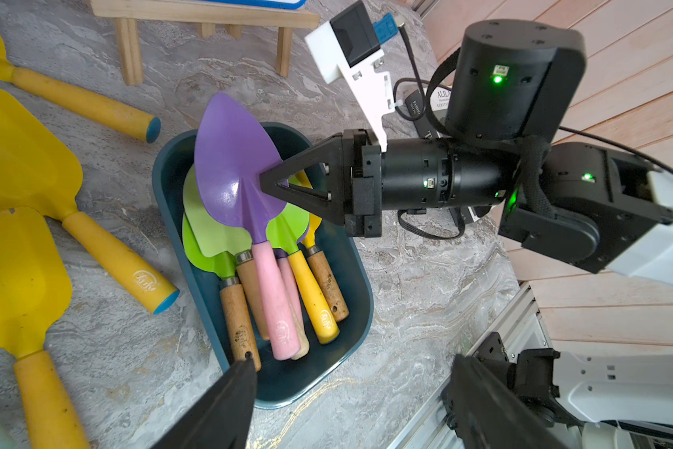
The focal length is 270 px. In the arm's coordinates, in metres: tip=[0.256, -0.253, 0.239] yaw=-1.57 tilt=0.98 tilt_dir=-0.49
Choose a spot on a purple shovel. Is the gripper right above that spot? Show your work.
Purple shovel: pixel (232, 159)
Going straight down, the gripper lands at: (234, 340)
Offset right in the picture ≈ -0.037 m
Offset up in the picture ≈ 0.123 m
Picture right, in the arm's axes = (cos(yaw), sin(yaw)) = (cos(-1.57), sin(-1.57)) = (0.001, -1.000)
Picture up, in the arm's axes = (-sin(yaw), cos(yaw)) = (1.000, 0.001)
Move = offset right * picture right + offset up * picture up = -0.037 * (0.001, -1.000) + 0.123 * (1.000, 0.001) = (0.123, 0.037) m
New position = tip + move = (0.256, -0.253) + (0.123, 0.037) = (0.379, -0.216) m
Length of the move = sqrt(0.123^2 + 0.037^2) = 0.128 m
Lined up (within 0.02 m)? 0.128 >= 0.02, so no
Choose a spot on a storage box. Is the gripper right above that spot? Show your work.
Storage box: pixel (306, 379)
Going straight down, the gripper lands at: (234, 340)
Offset right in the picture ≈ 0.062 m
Offset up in the picture ≈ -0.033 m
Picture right, in the arm's axes = (cos(yaw), sin(yaw)) = (cos(-1.57), sin(-1.57)) = (0.001, -1.000)
Picture up, in the arm's axes = (-sin(yaw), cos(yaw)) = (1.000, 0.001)
Move = offset right * picture right + offset up * picture up = 0.062 * (0.001, -1.000) + (-0.033) * (1.000, 0.001) = (-0.033, -0.062) m
New position = tip + move = (0.256, -0.253) + (-0.033, -0.062) = (0.223, -0.315) m
Length of the move = sqrt((-0.033)^2 + (-0.062)^2) = 0.070 m
Lined up (within 0.02 m)? 0.070 >= 0.02, so no
